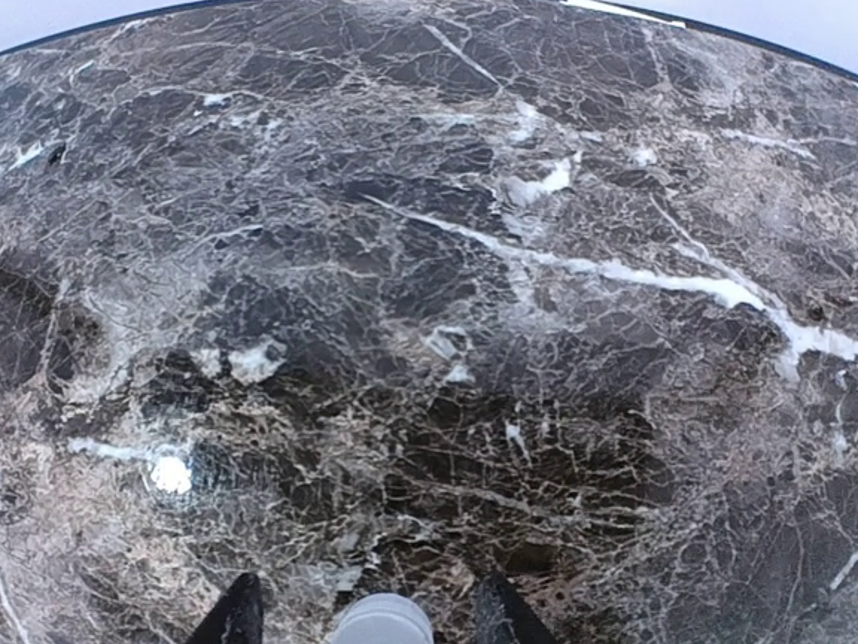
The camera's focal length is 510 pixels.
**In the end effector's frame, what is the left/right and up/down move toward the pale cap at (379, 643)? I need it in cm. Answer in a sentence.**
To aim the arm at the pale cap at (379, 643), jog it 0.2 cm right and 1.4 cm down.

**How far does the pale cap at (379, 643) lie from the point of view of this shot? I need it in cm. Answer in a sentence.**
The distance from the camera to the pale cap at (379, 643) is 9.6 cm.

